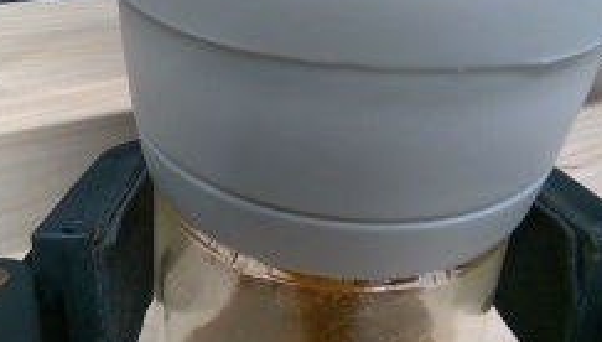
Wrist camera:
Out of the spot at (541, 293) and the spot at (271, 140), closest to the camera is the spot at (271, 140).
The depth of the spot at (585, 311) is 3.0 inches.
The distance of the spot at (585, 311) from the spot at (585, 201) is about 0.7 inches.
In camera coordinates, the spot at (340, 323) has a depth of 2.9 inches.
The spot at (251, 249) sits 2.9 inches from the camera.
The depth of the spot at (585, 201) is 3.3 inches.
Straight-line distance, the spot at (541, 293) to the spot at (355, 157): 1.7 inches.
